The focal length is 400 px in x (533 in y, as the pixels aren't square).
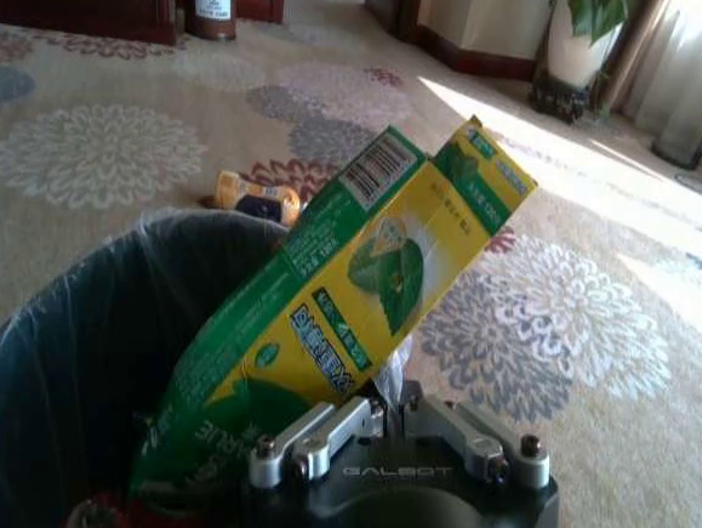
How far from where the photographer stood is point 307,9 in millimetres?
2567

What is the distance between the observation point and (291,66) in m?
1.70

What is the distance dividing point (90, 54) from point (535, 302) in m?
1.53

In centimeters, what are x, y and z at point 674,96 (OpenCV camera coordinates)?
(174.2, -67.5, 204.7)

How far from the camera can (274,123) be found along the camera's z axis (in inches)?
50.39

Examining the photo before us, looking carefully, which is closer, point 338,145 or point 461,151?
point 461,151

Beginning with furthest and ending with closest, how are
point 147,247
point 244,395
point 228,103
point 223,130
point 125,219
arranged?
point 228,103, point 223,130, point 125,219, point 147,247, point 244,395

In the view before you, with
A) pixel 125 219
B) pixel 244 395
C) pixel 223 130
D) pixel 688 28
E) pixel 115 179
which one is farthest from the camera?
pixel 688 28

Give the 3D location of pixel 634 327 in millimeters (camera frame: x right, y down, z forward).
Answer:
(663, 110, 892)

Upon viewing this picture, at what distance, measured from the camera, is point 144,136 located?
3.507ft

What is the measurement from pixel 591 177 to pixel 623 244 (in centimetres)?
40.6

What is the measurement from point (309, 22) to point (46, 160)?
173.5cm

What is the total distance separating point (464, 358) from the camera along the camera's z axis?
730mm

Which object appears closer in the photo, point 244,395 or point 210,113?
point 244,395

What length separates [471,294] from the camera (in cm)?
86.6

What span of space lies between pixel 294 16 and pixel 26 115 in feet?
5.36

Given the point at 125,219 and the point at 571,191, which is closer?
the point at 125,219

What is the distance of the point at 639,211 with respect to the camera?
4.463 ft

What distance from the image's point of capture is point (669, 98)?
2.06 m

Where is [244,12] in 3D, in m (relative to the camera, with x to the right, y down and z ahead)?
(-0.556, -0.988, 2.089)

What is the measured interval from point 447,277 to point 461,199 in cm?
2.4

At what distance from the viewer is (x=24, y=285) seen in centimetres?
66.7

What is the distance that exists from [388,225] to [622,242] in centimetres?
130.0
